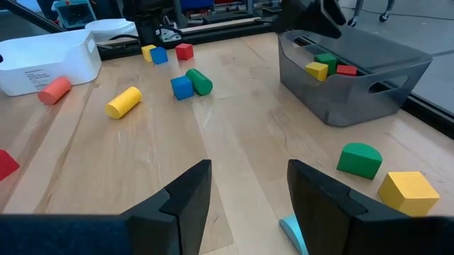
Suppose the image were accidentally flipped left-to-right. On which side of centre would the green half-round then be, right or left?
Left

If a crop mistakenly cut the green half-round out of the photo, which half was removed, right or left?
Right

